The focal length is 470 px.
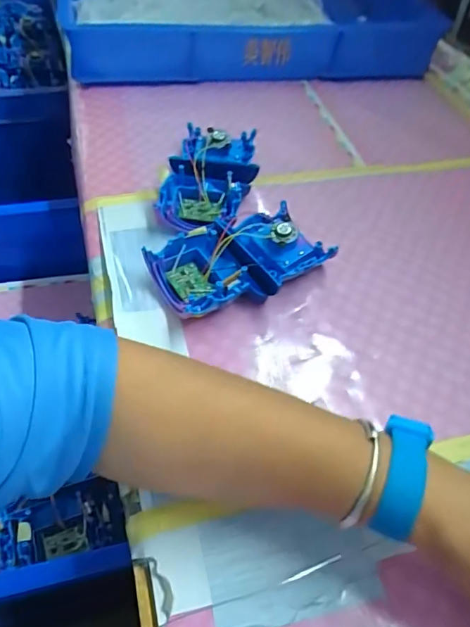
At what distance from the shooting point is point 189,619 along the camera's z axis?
28.2cm

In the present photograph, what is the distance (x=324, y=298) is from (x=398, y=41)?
0.44 metres

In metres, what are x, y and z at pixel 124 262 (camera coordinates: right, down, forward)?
(-0.106, -0.049, 0.452)

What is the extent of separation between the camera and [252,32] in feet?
1.97

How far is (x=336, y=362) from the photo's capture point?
15.93 inches

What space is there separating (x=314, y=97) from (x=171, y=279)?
0.39 m

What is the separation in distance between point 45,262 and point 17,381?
494mm

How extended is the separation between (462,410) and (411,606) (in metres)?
0.16

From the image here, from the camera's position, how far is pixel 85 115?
23.44 inches

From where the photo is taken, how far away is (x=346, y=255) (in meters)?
0.47

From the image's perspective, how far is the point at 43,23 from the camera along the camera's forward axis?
86.2cm

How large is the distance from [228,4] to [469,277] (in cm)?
61.8

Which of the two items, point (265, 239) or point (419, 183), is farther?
point (419, 183)

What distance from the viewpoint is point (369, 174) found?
0.56m

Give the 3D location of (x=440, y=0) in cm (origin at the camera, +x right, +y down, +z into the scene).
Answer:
(33.9, -51.7, 78.8)

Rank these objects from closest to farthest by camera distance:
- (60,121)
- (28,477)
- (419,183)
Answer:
1. (28,477)
2. (419,183)
3. (60,121)

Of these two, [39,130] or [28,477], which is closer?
[28,477]

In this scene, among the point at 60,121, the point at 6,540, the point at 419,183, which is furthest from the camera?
the point at 60,121

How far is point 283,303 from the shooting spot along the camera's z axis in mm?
441

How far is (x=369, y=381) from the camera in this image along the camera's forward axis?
39.5cm

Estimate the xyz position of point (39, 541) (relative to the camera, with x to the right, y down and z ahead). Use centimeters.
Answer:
(-20.0, 23.3, 47.7)

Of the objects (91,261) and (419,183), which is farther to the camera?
(419,183)

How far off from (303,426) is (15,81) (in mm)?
746
